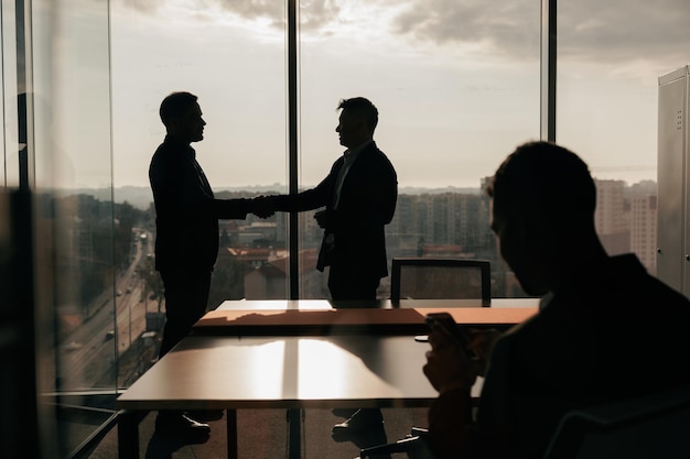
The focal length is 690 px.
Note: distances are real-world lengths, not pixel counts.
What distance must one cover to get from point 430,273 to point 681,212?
1.98 meters

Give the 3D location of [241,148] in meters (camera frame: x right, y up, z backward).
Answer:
(-0.64, 0.51, -4.28)

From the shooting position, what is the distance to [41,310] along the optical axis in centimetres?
273

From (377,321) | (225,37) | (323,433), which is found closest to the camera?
(377,321)

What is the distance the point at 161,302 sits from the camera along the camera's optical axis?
163 inches

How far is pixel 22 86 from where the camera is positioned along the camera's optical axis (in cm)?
267

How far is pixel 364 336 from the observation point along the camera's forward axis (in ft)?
7.51

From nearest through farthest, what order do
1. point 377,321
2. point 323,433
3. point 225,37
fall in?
point 377,321 → point 323,433 → point 225,37

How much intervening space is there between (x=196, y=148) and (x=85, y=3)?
3.94 ft

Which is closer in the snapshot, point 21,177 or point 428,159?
point 21,177

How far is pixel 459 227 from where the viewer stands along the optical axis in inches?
179

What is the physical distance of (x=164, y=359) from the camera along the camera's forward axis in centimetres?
196

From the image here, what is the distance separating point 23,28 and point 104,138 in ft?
2.63

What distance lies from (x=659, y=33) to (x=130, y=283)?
362cm

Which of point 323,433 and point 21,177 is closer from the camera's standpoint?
point 21,177

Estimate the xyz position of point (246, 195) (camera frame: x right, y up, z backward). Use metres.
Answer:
(-0.62, 0.21, -4.28)

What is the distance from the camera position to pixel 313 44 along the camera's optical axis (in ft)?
14.1

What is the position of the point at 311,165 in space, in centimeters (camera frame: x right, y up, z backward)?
(-21, 40, -433)

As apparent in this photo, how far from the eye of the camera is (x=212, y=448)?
327 centimetres

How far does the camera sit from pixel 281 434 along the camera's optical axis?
3.47 meters

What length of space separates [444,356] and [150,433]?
2714 mm

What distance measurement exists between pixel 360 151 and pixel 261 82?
1069mm

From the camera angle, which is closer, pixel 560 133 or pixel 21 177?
pixel 21 177
